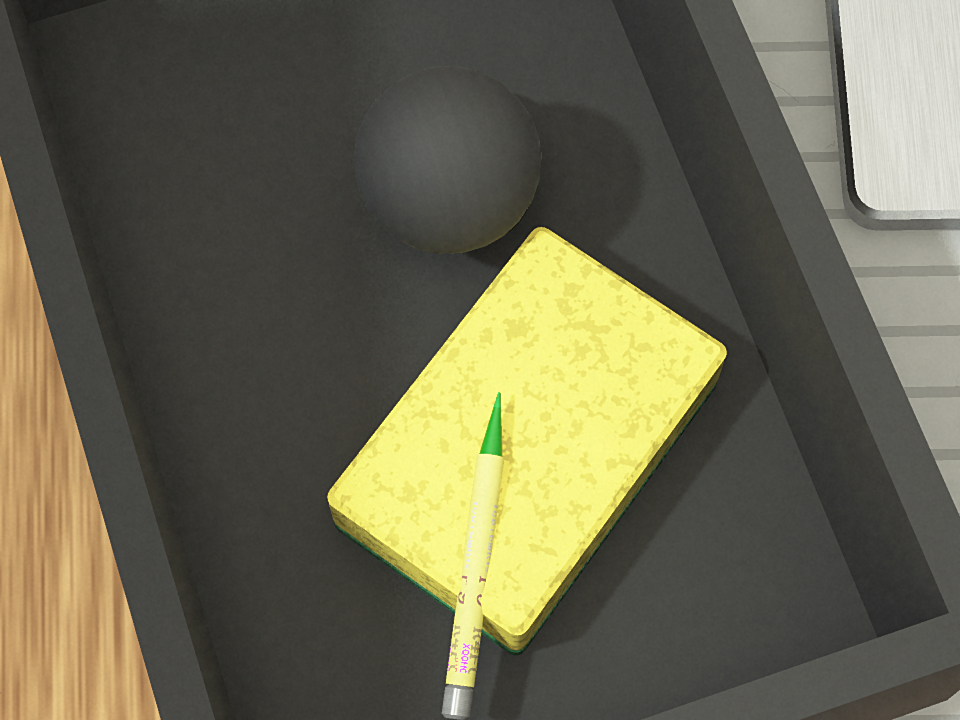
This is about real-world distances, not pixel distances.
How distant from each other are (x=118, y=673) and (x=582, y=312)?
6.46 inches

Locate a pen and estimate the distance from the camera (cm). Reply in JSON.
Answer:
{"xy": [475, 571], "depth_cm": 51.9}

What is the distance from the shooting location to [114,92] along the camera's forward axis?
0.604m

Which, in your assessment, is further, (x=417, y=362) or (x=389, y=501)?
(x=417, y=362)

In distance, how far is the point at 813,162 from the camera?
0.598 m

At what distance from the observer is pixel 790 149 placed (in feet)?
1.696

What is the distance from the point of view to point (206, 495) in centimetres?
55.9

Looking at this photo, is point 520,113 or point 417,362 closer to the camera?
point 520,113

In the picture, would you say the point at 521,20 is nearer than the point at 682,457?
No

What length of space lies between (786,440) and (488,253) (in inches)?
4.10

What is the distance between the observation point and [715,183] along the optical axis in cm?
56.1

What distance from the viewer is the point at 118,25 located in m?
0.612

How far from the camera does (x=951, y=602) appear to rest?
1.558ft

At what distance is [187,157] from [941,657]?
271 mm

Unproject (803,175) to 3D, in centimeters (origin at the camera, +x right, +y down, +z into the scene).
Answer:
(8.5, -4.9, 51.4)

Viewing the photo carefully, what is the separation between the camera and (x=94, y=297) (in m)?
0.517

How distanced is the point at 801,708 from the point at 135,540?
0.546ft

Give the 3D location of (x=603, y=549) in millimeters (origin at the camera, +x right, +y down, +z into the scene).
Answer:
(35, 54, 554)
